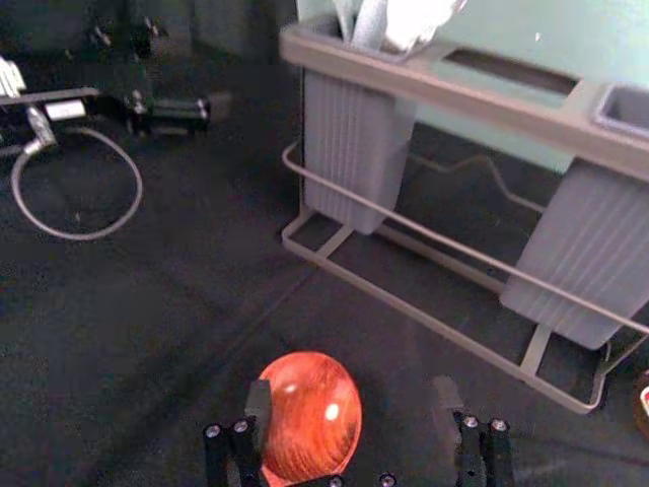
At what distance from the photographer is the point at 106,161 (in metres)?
0.394

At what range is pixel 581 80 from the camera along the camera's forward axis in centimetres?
18.7

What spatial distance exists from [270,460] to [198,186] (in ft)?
0.839

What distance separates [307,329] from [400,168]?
0.125 m

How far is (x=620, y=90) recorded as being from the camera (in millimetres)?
183

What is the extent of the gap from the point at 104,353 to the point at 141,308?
3.7 cm

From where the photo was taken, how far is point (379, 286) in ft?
0.995

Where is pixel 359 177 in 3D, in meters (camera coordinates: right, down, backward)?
(0.022, -0.042, -0.251)

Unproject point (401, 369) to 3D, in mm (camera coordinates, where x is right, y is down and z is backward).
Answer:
(50, 81, -257)

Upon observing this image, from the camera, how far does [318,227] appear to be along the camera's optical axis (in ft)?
1.129

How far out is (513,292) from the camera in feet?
0.759

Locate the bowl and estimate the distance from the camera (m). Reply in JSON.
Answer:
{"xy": [312, 411], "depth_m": 0.215}

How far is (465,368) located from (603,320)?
3.36 inches

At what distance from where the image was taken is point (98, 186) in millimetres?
368

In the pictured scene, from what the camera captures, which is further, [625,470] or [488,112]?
[625,470]

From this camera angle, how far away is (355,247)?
33.1cm

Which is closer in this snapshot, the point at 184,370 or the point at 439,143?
the point at 184,370

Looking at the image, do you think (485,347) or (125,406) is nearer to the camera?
(125,406)
